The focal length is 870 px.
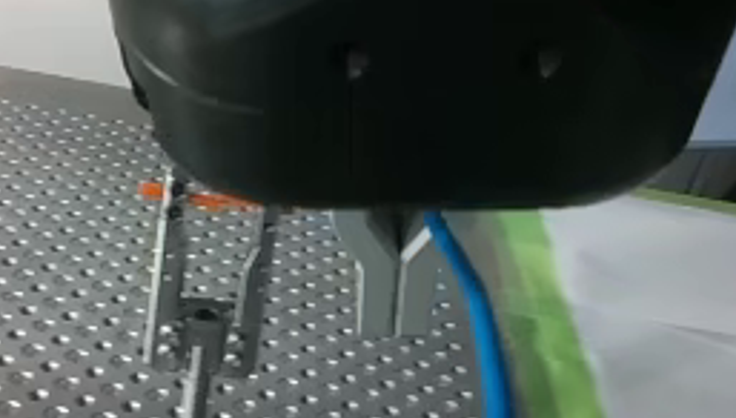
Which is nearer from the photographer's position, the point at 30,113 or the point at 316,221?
the point at 316,221

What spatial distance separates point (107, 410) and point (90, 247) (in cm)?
13.5

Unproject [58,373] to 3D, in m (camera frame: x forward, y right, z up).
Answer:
(0.385, -0.140, -0.074)

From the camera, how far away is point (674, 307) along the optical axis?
0.573m

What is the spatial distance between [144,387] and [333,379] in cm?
9.2

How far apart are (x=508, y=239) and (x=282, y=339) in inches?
8.44

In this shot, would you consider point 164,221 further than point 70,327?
No

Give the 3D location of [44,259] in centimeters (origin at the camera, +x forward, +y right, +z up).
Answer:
(46.2, -17.4, -2.7)

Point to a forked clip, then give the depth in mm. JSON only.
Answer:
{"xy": [201, 319], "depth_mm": 246}

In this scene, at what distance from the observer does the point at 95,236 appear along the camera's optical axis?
1.621 feet

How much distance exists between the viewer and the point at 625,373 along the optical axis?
489mm

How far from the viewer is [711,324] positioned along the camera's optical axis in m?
0.566

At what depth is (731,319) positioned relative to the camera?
1.907 feet

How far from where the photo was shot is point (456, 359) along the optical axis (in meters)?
0.459

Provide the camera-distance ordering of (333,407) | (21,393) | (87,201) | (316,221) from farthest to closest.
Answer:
(316,221) > (87,201) > (333,407) > (21,393)

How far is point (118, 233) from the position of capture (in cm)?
50.2

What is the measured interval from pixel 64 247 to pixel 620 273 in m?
0.358

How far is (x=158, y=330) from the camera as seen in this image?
242mm
